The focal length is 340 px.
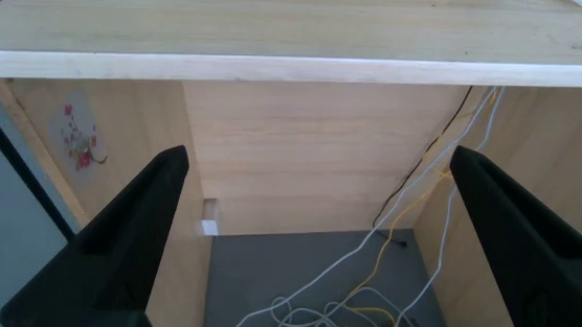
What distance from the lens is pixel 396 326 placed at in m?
1.041

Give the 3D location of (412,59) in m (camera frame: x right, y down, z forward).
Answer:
(0.089, -0.077, 0.254)

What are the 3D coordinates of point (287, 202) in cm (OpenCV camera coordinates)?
(-1.4, 12.8, 111.7)

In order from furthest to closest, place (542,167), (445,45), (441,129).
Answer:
(441,129) → (542,167) → (445,45)

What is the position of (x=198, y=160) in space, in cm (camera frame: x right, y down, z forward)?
(-25.6, -0.7, 94.8)

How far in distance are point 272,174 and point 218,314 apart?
456 mm

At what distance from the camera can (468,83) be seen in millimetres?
264

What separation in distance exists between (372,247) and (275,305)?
1.288ft

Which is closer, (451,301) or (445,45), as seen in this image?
(445,45)

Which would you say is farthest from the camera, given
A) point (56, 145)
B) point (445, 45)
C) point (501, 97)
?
point (501, 97)

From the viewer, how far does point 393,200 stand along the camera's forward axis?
114.0 centimetres

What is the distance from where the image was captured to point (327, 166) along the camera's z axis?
1013 mm

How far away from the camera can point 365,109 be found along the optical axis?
0.874 meters

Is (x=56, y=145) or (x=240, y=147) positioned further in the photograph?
(x=240, y=147)

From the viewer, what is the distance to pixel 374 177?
3.467 ft

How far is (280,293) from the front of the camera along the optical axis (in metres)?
1.091

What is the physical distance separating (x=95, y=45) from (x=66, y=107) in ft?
0.426

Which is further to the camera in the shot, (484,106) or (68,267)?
(484,106)

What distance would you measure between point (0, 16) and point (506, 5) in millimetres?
438

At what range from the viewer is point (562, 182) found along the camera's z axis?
0.671m

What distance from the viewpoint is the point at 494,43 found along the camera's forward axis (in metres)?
0.281

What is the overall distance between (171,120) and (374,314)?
0.846m

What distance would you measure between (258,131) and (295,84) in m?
0.165
